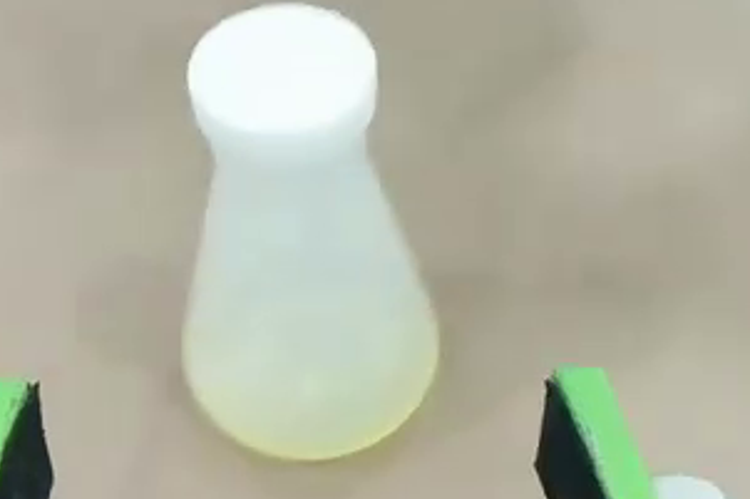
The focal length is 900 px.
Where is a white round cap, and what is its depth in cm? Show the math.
Location: (281, 73)
Edge pixels: (187, 75), (376, 75)
Size in pixels = 376 - 187 = 189 px
Physical size ≈ 5.0 cm
Depth = focal length × physical size / size in pixels = 900 × 5.0 / 189 = 23.8 cm
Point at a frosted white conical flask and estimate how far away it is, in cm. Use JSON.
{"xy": [309, 326], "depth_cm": 27.9}
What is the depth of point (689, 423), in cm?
33.1
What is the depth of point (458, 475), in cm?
32.6
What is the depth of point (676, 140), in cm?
43.4
